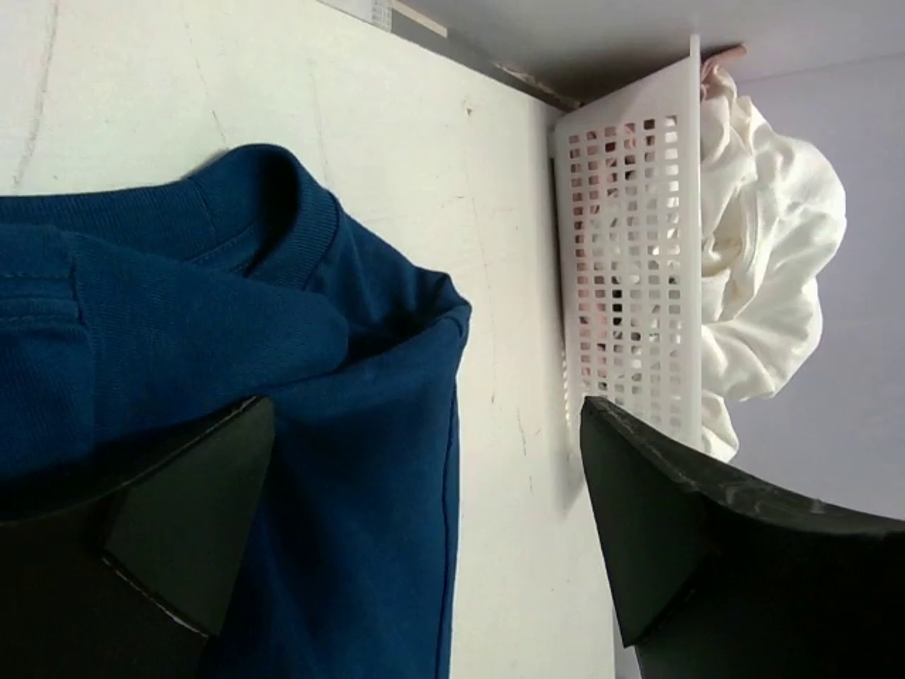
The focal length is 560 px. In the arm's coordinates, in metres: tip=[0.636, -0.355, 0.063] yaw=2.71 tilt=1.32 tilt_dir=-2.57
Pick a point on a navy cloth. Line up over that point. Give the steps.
Navy cloth: pixel (159, 304)
Spot straight below the gripper: (339, 405)
Offset right in the picture ≈ -0.054 m
Offset up in the picture ≈ 0.024 m
Picture right, in the arm's axes = (cos(yaw), sin(yaw)) = (cos(2.71), sin(2.71)) = (-0.908, 0.418)
Picture up, in the arm's axes = (-sin(yaw), cos(yaw)) = (-0.418, -0.908)
Move = offset right × picture right + offset up × picture up = -0.054 × (-0.908, 0.418) + 0.024 × (-0.418, -0.908) = (0.039, -0.044) m
Goal = tip + move = (0.636, -0.355) + (0.039, -0.044) = (0.675, -0.399) m
Distance to move = √(0.039² + (-0.044)²) = 0.059 m
Lined up before the move (within 0.02 m)? 0.059 ≥ 0.02, so no
